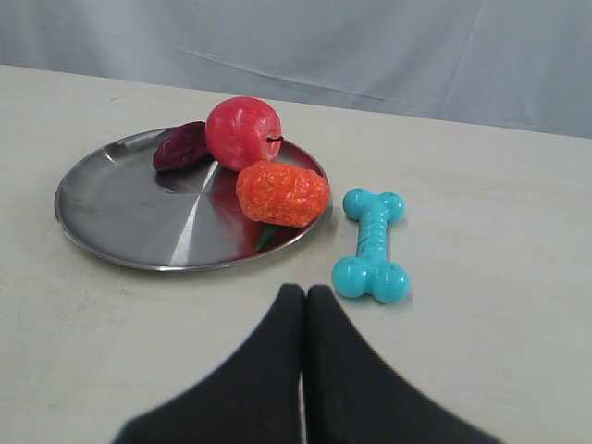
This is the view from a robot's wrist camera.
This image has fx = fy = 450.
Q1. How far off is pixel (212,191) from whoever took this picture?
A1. Approximately 47.6 cm

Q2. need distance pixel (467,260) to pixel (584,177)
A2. Approximately 24.5 cm

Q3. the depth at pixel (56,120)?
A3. Approximately 59.7 cm

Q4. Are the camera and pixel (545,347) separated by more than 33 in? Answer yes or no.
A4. No

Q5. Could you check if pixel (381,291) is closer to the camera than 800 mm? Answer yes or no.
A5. Yes

